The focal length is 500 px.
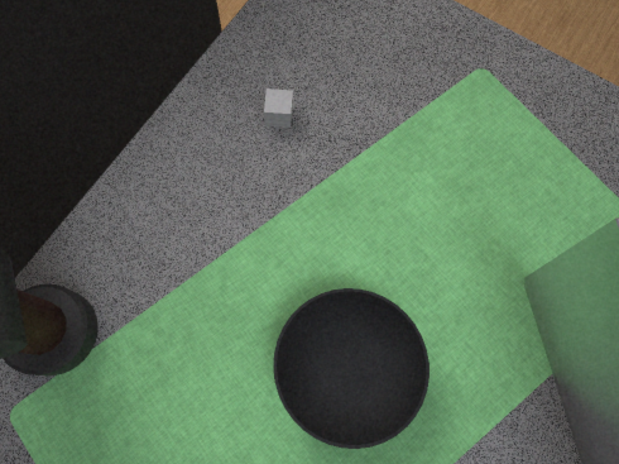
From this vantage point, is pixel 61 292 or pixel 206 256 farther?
pixel 206 256

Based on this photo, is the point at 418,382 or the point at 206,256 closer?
the point at 418,382

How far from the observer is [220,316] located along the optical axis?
0.495 metres

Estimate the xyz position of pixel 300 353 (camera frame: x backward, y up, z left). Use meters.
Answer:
(-0.477, -0.118, 0.009)

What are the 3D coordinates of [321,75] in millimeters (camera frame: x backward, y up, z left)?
(-589, 183, -14)

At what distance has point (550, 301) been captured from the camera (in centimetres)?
45.8

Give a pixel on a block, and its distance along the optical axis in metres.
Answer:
(278,108), 0.540 metres

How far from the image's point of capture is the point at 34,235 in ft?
2.711

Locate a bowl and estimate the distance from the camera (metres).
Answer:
(351, 368), 0.482 metres

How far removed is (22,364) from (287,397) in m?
0.244

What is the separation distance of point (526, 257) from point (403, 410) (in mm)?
213

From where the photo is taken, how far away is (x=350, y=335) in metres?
0.492

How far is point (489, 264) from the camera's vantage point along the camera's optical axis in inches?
20.69

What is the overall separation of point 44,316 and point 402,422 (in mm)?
322

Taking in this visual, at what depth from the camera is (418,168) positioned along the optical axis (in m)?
0.556

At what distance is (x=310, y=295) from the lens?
1.662ft

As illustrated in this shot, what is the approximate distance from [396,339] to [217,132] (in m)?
0.297

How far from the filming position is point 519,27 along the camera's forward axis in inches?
60.53
